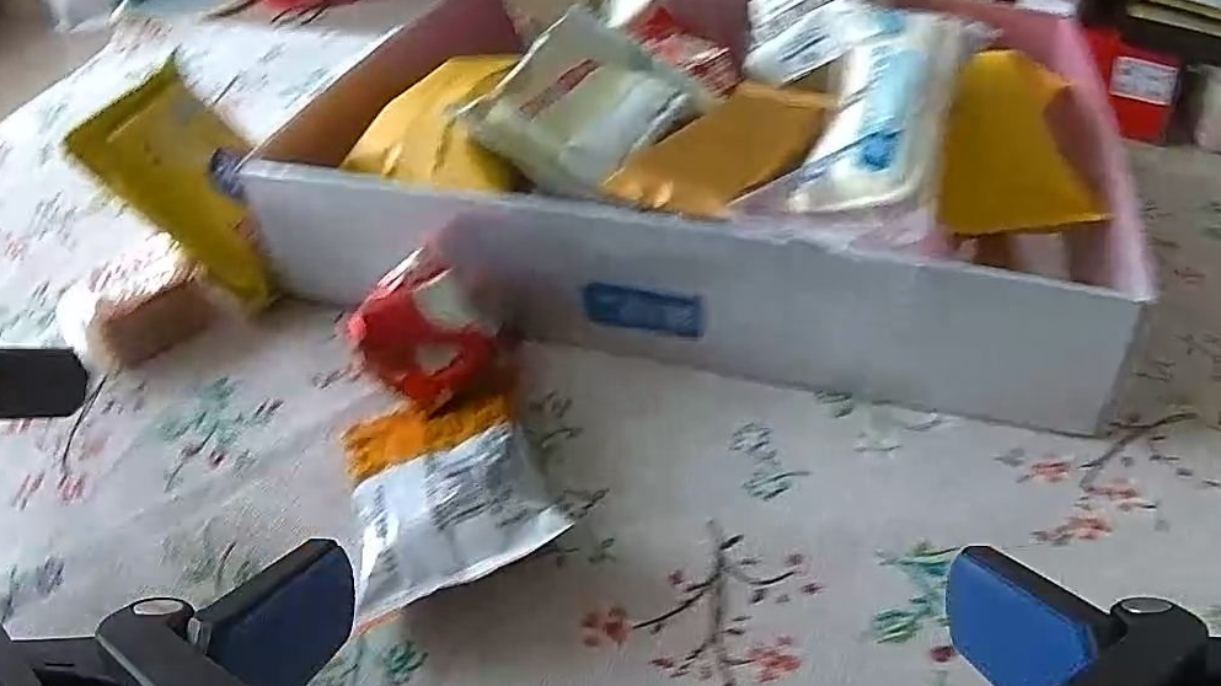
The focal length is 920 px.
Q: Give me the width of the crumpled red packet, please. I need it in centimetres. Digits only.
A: 2.9
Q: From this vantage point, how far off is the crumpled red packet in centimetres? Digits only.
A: 21.1
